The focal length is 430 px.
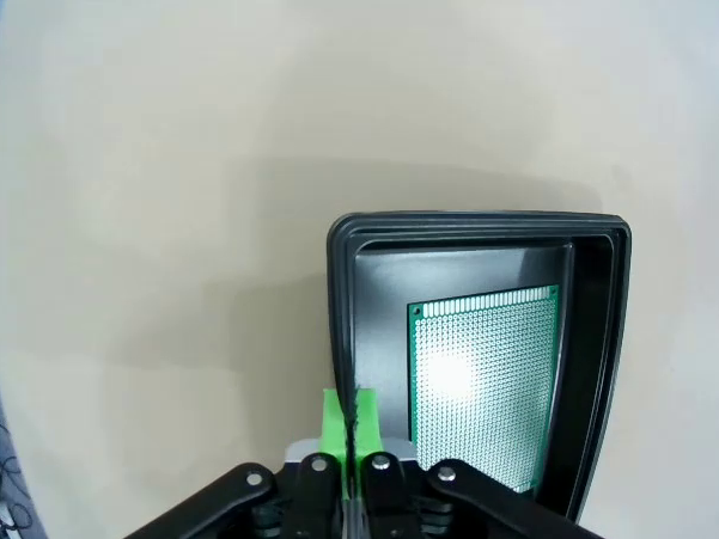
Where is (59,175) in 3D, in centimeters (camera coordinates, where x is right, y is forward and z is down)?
(-13.2, 15.5, -4.3)

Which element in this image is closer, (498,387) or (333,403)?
(333,403)

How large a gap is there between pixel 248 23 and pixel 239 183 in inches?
2.82

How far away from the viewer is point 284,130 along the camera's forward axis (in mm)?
170

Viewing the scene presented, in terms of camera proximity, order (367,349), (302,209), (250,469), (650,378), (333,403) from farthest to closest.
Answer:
(650,378) → (302,209) → (367,349) → (333,403) → (250,469)

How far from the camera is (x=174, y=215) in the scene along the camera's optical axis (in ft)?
0.548

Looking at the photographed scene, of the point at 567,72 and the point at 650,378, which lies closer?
the point at 567,72

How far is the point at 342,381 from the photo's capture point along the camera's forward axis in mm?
128

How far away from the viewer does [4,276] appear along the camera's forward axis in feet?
0.510

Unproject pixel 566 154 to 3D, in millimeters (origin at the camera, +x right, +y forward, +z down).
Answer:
(103, 193, -57)

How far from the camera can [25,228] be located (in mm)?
155

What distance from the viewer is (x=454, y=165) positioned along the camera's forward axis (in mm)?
184

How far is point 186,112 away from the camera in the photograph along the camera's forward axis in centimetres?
16.2

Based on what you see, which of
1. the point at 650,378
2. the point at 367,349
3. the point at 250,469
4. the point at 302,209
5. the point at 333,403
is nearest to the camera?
the point at 250,469

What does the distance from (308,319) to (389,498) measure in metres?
0.101

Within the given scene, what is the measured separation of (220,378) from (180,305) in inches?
1.45

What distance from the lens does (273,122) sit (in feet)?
0.554

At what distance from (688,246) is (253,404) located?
269mm

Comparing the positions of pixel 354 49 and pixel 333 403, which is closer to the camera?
pixel 333 403

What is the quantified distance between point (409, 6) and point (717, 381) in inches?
13.10

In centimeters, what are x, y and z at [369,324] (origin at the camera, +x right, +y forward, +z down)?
(0.3, 15.4, 2.0)

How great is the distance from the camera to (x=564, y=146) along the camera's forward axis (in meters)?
0.192

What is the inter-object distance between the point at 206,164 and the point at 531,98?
0.152 m
